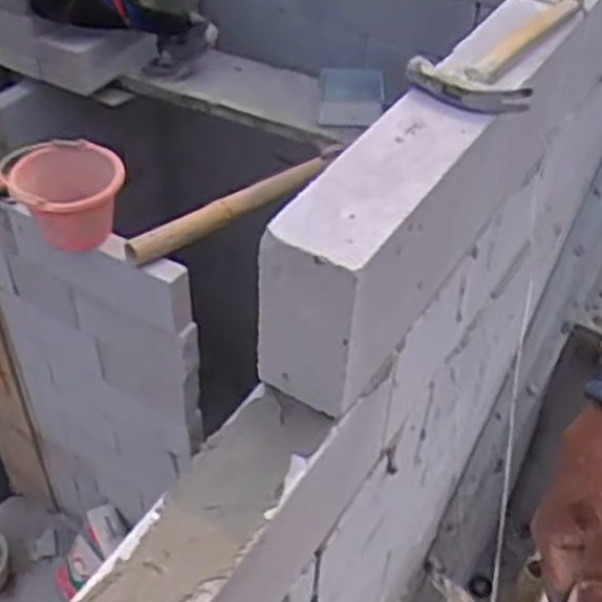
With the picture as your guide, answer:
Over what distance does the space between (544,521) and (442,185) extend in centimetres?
42.1

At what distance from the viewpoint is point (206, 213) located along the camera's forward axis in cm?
252.4

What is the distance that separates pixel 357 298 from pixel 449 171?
0.182 m

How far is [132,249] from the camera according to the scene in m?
2.421

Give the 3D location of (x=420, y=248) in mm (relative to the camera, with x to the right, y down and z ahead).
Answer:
(121, -54, 861)

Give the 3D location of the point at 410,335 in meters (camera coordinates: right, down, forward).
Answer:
(0.126, 0.039, 0.978)

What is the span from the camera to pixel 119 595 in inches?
28.02

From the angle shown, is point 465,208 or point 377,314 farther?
point 465,208

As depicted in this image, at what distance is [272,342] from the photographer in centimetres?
83.0

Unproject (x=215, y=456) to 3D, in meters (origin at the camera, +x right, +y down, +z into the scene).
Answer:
(-0.083, 0.150, 0.812)

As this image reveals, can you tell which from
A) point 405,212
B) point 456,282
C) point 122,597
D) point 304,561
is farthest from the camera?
point 456,282

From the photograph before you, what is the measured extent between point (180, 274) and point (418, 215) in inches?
67.99

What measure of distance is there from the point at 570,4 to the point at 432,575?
1.444 meters

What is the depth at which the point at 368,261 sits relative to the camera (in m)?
0.728

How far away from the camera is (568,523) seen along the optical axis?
0.482 metres

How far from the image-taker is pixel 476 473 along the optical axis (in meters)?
2.008

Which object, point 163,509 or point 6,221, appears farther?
point 6,221

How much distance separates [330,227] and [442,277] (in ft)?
0.957

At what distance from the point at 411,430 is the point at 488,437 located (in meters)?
0.846

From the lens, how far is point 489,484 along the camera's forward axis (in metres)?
2.089

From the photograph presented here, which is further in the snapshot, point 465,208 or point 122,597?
point 465,208

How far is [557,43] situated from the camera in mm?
1043

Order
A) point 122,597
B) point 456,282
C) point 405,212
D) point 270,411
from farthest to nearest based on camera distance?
point 456,282
point 270,411
point 405,212
point 122,597
